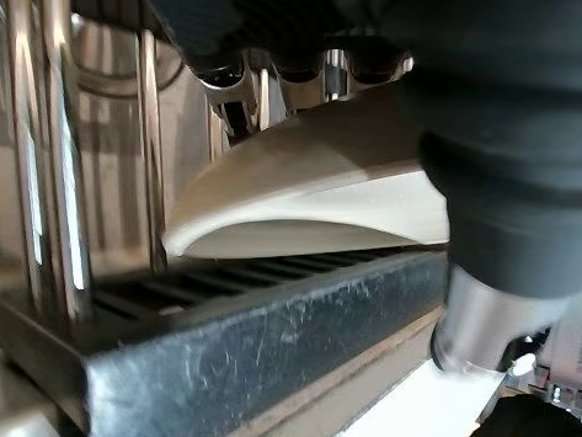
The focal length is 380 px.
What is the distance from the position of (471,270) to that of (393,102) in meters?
0.05

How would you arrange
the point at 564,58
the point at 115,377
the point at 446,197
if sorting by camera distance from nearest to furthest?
the point at 564,58 → the point at 446,197 → the point at 115,377

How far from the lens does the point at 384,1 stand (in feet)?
0.20

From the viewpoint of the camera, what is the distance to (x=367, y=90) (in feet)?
0.40

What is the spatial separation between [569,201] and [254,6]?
2.88 inches

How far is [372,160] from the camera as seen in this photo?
100mm

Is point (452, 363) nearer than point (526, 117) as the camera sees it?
No

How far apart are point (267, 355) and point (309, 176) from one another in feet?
0.23

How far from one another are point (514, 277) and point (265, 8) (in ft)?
0.26

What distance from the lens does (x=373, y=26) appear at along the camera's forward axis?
67 millimetres

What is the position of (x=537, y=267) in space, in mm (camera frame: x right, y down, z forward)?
(48, 10, 71)

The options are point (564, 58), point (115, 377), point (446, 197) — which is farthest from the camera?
point (115, 377)

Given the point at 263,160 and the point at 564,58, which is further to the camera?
the point at 263,160

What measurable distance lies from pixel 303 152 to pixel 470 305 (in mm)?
64

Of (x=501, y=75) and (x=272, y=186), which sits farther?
(x=272, y=186)

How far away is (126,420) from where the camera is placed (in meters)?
0.11

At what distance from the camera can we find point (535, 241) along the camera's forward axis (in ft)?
0.22

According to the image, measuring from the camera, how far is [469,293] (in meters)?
0.09

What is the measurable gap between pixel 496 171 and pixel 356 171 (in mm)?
42

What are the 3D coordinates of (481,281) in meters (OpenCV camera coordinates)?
(0.043, 0.014, 0.082)

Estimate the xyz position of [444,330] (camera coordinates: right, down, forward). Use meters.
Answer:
(0.047, 0.034, 0.111)

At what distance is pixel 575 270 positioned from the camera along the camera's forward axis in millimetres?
70

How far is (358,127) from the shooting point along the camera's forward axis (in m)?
0.11
